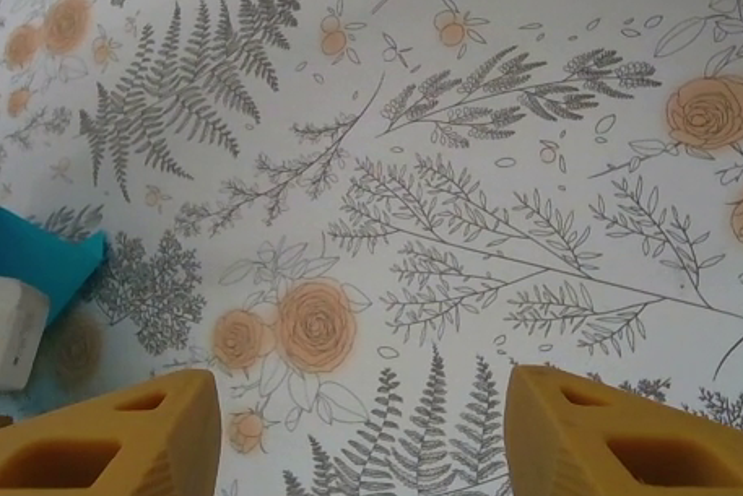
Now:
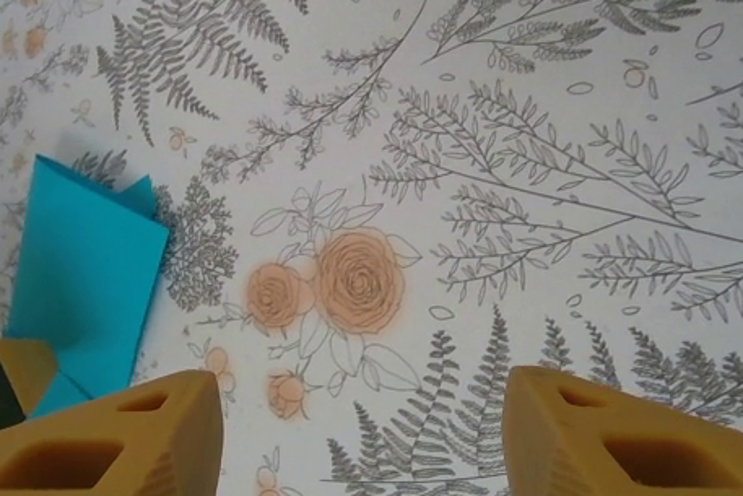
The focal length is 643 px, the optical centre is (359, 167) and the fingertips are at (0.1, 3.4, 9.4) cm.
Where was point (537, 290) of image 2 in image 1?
[469, 331]
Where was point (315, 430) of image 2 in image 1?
[272, 463]
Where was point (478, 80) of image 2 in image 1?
[423, 153]
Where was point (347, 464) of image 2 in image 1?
[300, 493]
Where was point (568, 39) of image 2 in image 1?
[496, 122]
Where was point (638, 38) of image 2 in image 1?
[550, 123]
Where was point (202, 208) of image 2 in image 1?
[174, 259]
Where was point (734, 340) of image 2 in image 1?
[626, 371]
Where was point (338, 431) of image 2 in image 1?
[293, 463]
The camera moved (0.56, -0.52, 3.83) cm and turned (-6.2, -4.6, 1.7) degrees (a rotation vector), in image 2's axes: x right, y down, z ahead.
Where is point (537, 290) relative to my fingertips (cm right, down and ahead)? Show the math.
In image 1: (469, 331)
Lens distortion: small
With the camera's turn undone = (469, 331) rotated by (6.2, 4.6, -1.7) degrees = (524, 257)
Disparity in y = 257 - 290 = -33 px
Pixels from centre = 257 - 167 = 90 px
Depth = (focal length · move down - pixels from centre · move ahead) / disparity = (643 · (-0.52) - 90 · 3.83) / (-33) = (-334.36 - 344.7) / (-33) = -679.06 / (-33) = 20.6 cm
Right of the camera = (x - centre x) · depth / focal length = (537 - 359) · 20.6 / 643 = 5.7 cm
Down from the camera = (y - centre y) · depth / focal length = (290 - 167) · 20.6 / 643 = 3.9 cm
Offset = (right, down, depth) - fingertips = (5.7, 3.9, 20.6) - (0.1, 3.4, 9.4) = (5.6, 0.5, 11.2) cm
Would the fingertips close on that exact spot? no
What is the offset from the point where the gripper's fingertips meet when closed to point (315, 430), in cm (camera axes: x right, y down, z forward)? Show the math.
In image 1: (272, 463)
Lens distortion: small
With the camera's turn undone = (272, 463) rotated by (6.2, 4.6, -1.7) degrees = (334, 382)
Disparity in y = 382 - 430 = -48 px
Pixels from centre = 382 - 167 = 215 px
Depth = (focal length · move down - pixels from centre · move ahead) / disparity = (643 · (-0.52) - 215 · 3.83) / (-48) = (-334.36 - 823.45) / (-48) = -1157.81 / (-48) = 24.1 cm
Right of the camera = (x - centre x) · depth / focal length = (315 - 359) · 24.1 / 643 = -1.6 cm
Down from the camera = (y - centre y) · depth / focal length = (430 - 167) · 24.1 / 643 = 9.9 cm
Offset = (right, down, depth) - fingertips = (-1.6, 9.9, 24.1) - (0.1, 3.4, 9.4) = (-1.7, 6.5, 14.7) cm
Would the fingertips close on that exact spot? no
